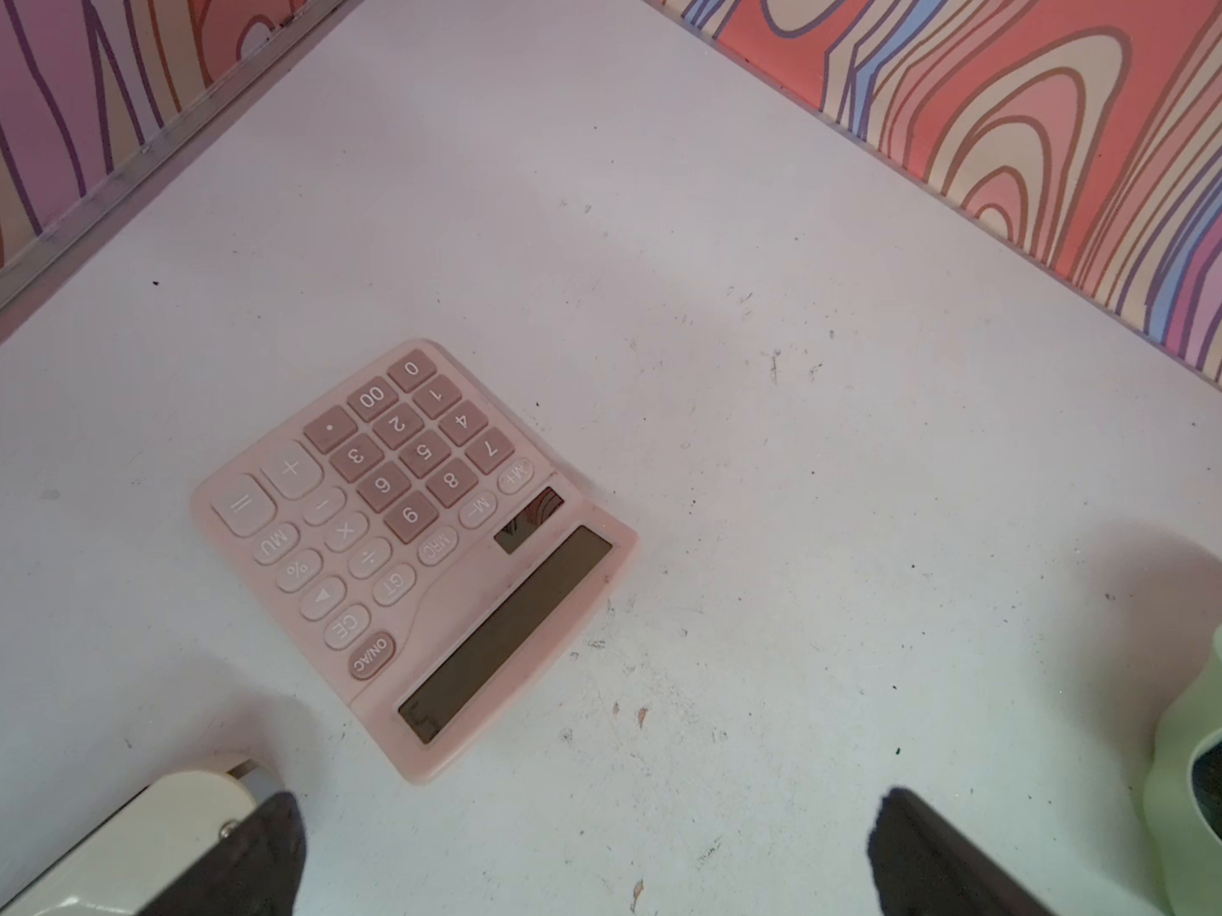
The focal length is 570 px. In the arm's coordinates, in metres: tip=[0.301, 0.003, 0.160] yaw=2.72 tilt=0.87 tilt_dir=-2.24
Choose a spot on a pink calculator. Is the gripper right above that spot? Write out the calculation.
Pink calculator: at (410, 535)
Spot straight below the gripper: (473, 779)
Offset right in the picture ≈ -0.033 m
Offset up in the picture ≈ 0.085 m
Picture right, in the arm's axes = (cos(yaw), sin(yaw)) = (cos(2.72), sin(2.72)) = (-0.912, 0.409)
Picture up, in the arm's axes = (-sin(yaw), cos(yaw)) = (-0.409, -0.912)
Move = offset right × picture right + offset up × picture up = -0.033 × (-0.912, 0.409) + 0.085 × (-0.409, -0.912) = (-0.005, -0.091) m
Goal = tip + move = (0.301, 0.003) + (-0.005, -0.091) = (0.296, -0.088) m
Length of the move = √((-0.005)² + (-0.091)²) = 0.091 m
Lined up (within 0.02 m)? 0.091 ≥ 0.02, so no
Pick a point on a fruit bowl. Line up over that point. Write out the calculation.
Fruit bowl: at (1201, 872)
Spot straight below the gripper: (473, 779)
Offset right in the picture ≈ 0.308 m
Offset up in the picture ≈ -0.040 m
Picture right, in the arm's axes = (cos(yaw), sin(yaw)) = (cos(2.72), sin(2.72)) = (-0.912, 0.409)
Picture up, in the arm's axes = (-sin(yaw), cos(yaw)) = (-0.409, -0.912)
Move = offset right × picture right + offset up × picture up = 0.308 × (-0.912, 0.409) + (-0.040) × (-0.409, -0.912) = (-0.265, 0.162) m
Goal = tip + move = (0.301, 0.003) + (-0.265, 0.162) = (0.036, 0.165) m
Length of the move = √((-0.265)² + 0.162²) = 0.311 m
Lined up before moving (within 0.02 m)? 0.311 ≥ 0.02, so no
